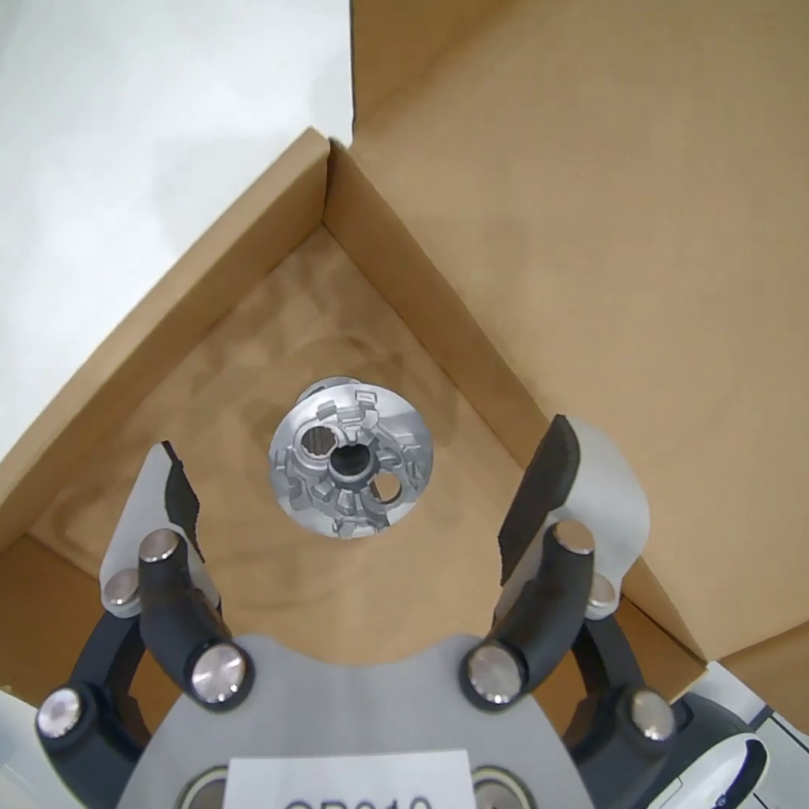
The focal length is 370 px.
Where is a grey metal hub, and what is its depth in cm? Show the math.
Pixel: (332, 470)
Edge pixels: (305, 526), (395, 392)
Span in pixels = sqrt((395 - 305)^2 + (526 - 392)^2) = 161 px
Real span: about 5.7 cm
Distance = focal length * real span / span in pixels = 370 * 5.7 / 161 = 13.1 cm
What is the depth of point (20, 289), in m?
0.15
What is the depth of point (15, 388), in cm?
16.2
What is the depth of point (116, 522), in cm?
18.1
